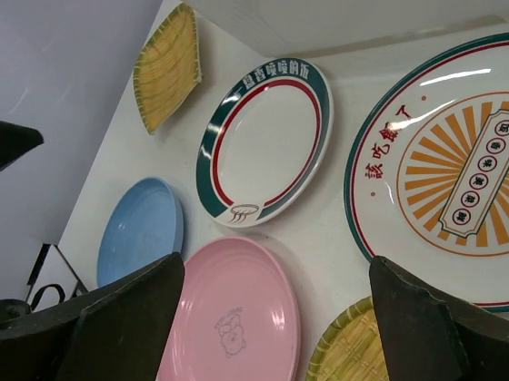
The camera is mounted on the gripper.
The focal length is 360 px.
the cream plate at pixel (265, 140) left or right of hand - Left
estimated depth of the cream plate at pixel (265, 140) - 40.9 centimeters
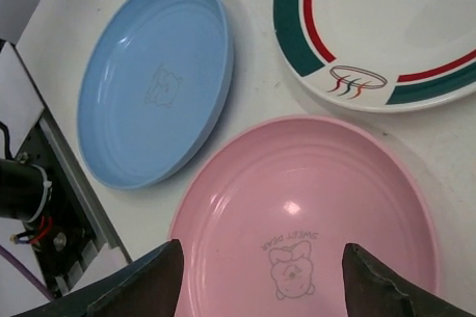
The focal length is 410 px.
the cream plate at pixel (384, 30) left or right of hand - Right
estimated depth of the cream plate - 26.4 centimeters
